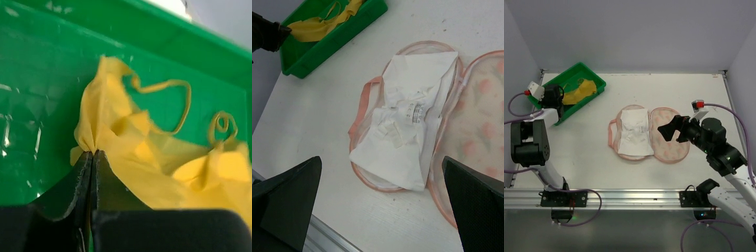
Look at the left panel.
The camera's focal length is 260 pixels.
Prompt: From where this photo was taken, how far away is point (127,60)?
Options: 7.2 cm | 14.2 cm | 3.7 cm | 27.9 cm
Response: 27.9 cm

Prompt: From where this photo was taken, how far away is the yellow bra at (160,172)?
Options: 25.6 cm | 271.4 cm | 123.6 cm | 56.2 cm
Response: 25.6 cm

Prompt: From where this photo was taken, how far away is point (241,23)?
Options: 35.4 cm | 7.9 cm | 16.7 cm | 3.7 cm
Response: 35.4 cm

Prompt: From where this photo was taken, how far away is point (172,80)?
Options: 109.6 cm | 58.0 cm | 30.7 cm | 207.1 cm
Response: 30.7 cm

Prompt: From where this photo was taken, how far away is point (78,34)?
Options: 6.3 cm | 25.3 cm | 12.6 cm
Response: 25.3 cm

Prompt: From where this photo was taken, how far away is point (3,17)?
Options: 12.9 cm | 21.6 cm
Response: 21.6 cm

